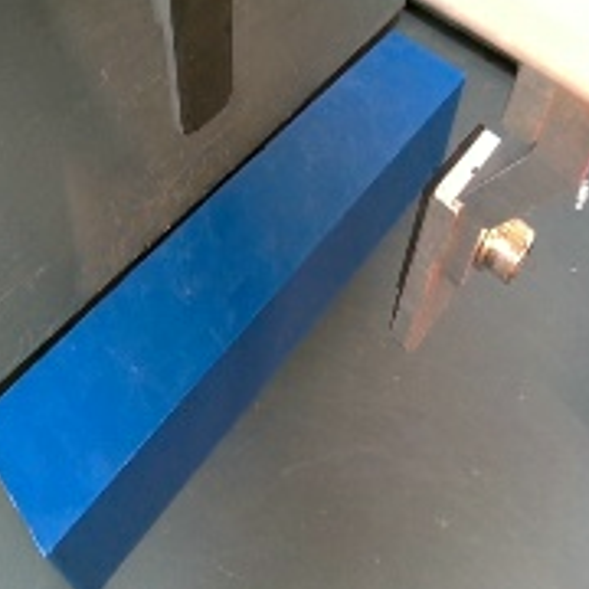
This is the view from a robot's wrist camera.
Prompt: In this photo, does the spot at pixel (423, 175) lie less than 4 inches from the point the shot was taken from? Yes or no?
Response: no

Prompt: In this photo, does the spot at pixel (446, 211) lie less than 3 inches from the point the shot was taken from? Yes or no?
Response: no

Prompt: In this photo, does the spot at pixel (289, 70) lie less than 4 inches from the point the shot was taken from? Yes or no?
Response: no

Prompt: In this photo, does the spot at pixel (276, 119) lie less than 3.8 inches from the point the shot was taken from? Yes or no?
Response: no

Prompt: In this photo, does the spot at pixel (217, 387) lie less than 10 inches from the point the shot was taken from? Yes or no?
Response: yes

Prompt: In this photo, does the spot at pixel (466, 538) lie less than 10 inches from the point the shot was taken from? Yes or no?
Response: yes

